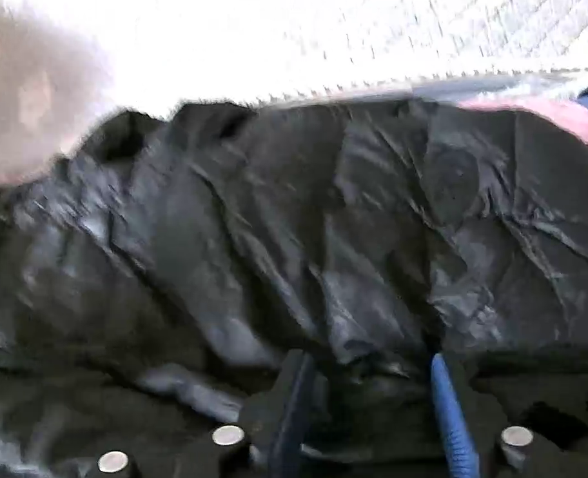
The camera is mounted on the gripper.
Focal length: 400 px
[request] For this image, is the camera closer to the surface at (243, 238) or not, when compared with the surface at (391, 24)?
(A) No
(B) Yes
[reply] B
[request] Does the surface at (89, 265) lie beyond 500 mm of the camera?
(A) Yes
(B) No
[reply] B
[request] Give me the range from the camera to the surface at (149, 231).
(A) 211 mm
(B) 426 mm
[reply] A
[request] Range to the surface at (378, 174)?
(A) 184 mm
(B) 77 mm
(C) 119 mm
(D) 50 mm
[reply] A
[request] Estimate how far from the lens the surface at (427, 306) is.
(A) 135 mm
(B) 92 mm
(C) 43 mm
(D) 63 mm
[reply] A
